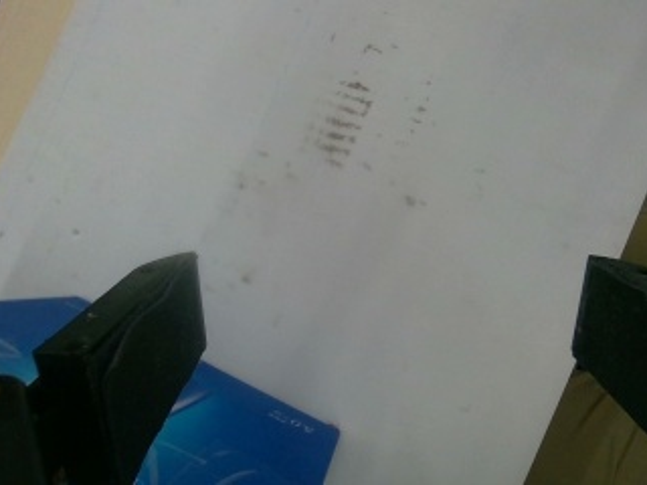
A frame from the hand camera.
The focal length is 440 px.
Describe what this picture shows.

Two black gripper fingers are open above a white surface with dark smudges, with a glossy blue item with lighter swirls at the lower left and a brownish area at the right edge.

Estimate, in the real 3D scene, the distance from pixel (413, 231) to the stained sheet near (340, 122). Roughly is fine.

approx. 107 mm

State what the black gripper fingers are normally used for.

They are used for grasping and holding objects.

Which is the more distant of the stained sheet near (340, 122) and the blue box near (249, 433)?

the stained sheet

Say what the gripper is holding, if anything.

The gripper is open and has nothing held between its fingers.

